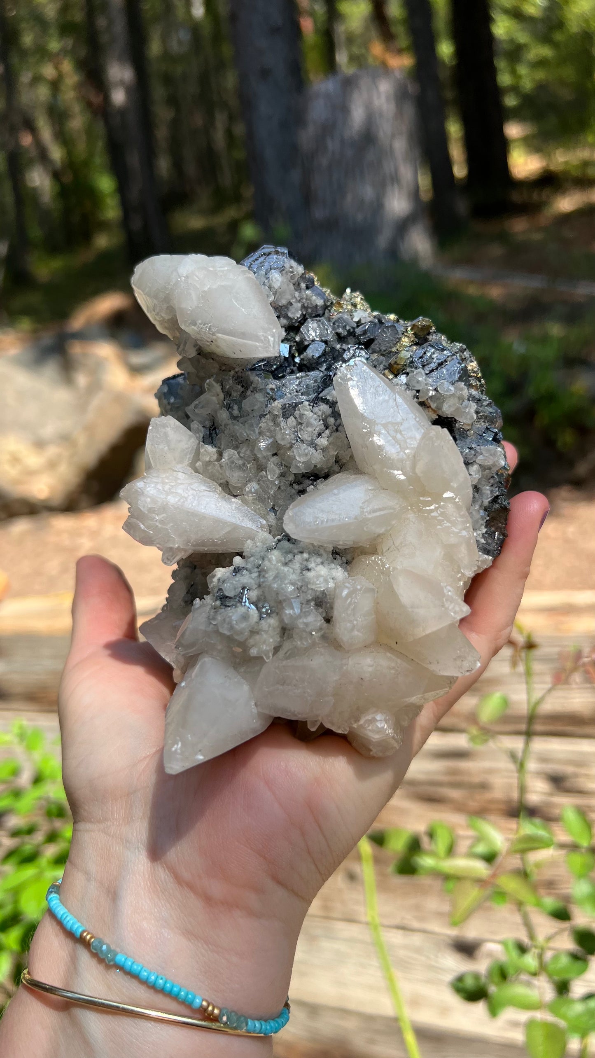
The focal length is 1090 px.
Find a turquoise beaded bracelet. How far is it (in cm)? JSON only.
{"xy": [160, 979], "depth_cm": 24.4}
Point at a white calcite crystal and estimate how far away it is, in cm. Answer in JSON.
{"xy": [308, 506], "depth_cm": 25.5}
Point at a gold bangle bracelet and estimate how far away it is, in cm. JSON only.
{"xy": [127, 1007], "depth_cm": 24.4}
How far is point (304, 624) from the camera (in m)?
0.25
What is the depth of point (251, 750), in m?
0.25
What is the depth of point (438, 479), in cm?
25.6
